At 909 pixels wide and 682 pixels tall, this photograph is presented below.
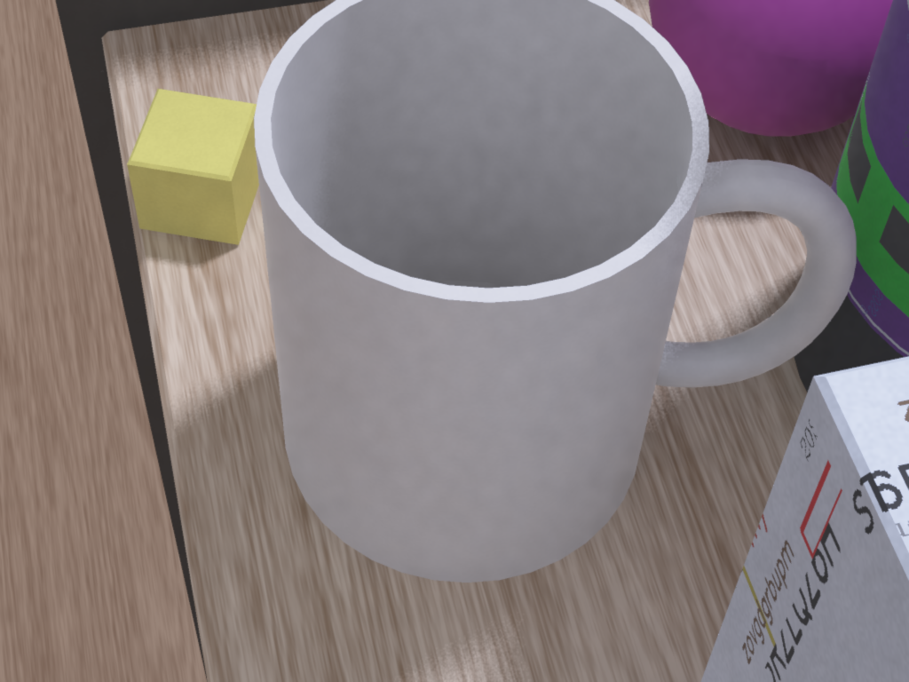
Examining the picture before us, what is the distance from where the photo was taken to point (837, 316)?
0.363 m

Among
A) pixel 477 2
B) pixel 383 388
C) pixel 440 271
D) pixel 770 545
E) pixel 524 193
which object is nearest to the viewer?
pixel 770 545

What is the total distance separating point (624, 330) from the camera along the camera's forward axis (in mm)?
298

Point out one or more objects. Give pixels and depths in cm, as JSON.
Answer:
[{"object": "mug", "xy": [488, 198], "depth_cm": 37.5}]

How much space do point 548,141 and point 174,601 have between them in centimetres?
83.4

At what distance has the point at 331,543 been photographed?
0.362 metres

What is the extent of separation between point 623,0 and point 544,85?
5.27 inches

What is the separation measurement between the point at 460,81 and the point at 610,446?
8.2 cm

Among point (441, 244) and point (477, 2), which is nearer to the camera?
point (477, 2)

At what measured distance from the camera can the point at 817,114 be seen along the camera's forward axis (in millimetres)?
404

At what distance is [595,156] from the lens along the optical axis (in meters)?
0.348

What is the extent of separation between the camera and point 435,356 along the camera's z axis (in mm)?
289

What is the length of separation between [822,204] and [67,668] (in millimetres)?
885

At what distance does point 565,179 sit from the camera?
1.182 feet

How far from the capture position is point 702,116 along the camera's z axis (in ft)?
0.987

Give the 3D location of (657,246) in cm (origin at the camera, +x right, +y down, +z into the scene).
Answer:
(3.5, -1.6, 28.3)

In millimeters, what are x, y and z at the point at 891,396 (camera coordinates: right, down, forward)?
(43, 5, 161)

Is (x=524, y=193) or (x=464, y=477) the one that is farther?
(x=524, y=193)
